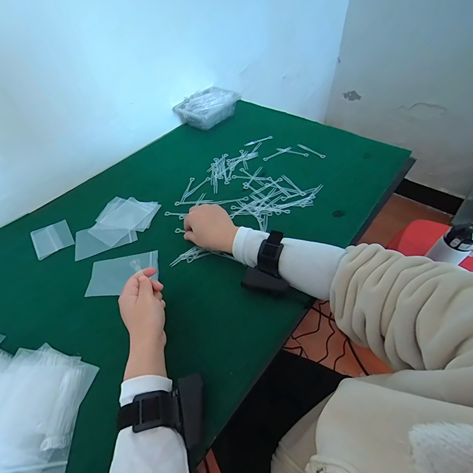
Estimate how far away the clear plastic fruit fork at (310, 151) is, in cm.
67.2
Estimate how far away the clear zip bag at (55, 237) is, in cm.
53.5
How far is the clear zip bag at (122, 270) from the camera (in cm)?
46.2
